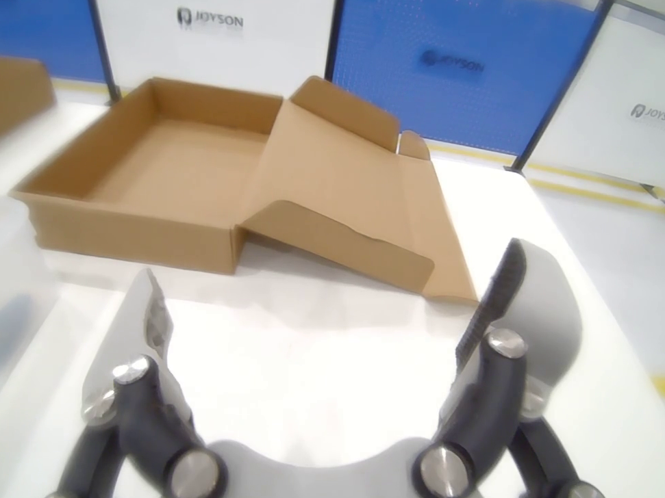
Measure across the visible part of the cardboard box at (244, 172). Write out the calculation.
Real size: about 49.1 cm
Endpoints: (63, 151), (442, 195)
Size in the image = sqrt((442 - 63)^2 + (195 - 151)^2) = 382 px
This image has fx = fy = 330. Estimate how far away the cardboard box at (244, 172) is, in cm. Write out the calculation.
Distance = focal length * real size / size in the image = 330 * 49.1 / 382 = 42.4 cm
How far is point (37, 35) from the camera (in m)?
2.085
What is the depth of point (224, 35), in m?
2.029
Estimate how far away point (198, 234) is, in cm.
30.4
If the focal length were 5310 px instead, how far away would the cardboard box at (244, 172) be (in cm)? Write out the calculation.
Distance = focal length * real size / size in the image = 5310 * 49.1 / 382 = 682.5 cm
